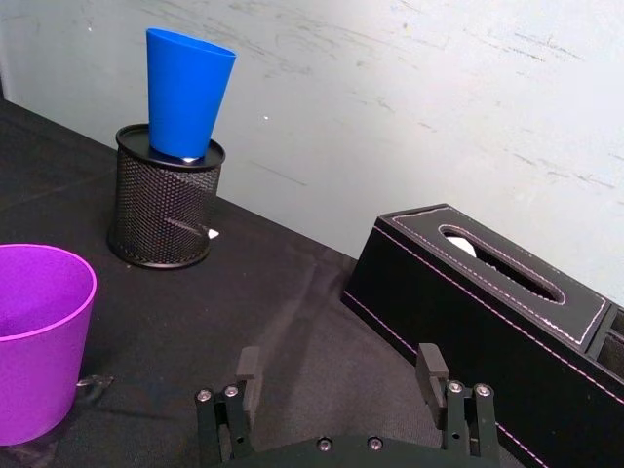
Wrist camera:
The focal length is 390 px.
[request] Tell me how far into the scene the surface at (454, 433) sits, measured from the camera. In cm, please.
[reply] 12
[request] From where this photo was taken, how far away is the surface at (381, 236) in cm?
[reply] 32
[request] From where this photo was taken, how far away is the surface at (483, 379) in cm?
[reply] 28
[request] Which is farther out, the surface at (593, 234) or the surface at (254, 91)?
[reply] surface at (254, 91)
[request] Find the distance between the surface at (98, 127) and the surface at (254, 91). In cm, please.
[reply] 41
[request] Which is closer: the surface at (98, 127), the surface at (566, 400)?
[reply] surface at (566, 400)
